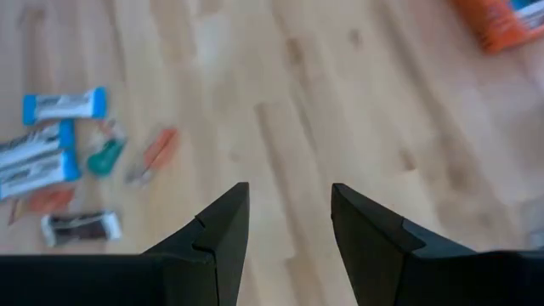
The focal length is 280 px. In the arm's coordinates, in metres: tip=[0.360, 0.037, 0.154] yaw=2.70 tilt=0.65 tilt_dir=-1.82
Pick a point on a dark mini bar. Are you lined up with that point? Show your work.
Dark mini bar: pixel (81, 228)
Where the gripper would land if it went straight down: (307, 217)
Error right in the picture: about -0.215 m
Error up in the picture: about -0.010 m
Picture right, in the arm's axes = (cos(yaw), sin(yaw)) = (cos(2.70), sin(2.70)) = (-0.904, 0.427)
Picture up, in the arm's axes = (-sin(yaw), cos(yaw)) = (-0.427, -0.904)
Move = error right * picture right + error up * picture up = -0.215 * (-0.904, 0.427) + (-0.010) * (-0.427, -0.904) = (0.199, -0.083) m
New position = tip + move = (0.360, 0.037) + (0.199, -0.083) = (0.559, -0.046) m
Distance to move = sqrt(0.199^2 + (-0.083)^2) = 0.216 m
Lined up (within 0.02 m)? 0.216 >= 0.02, so no
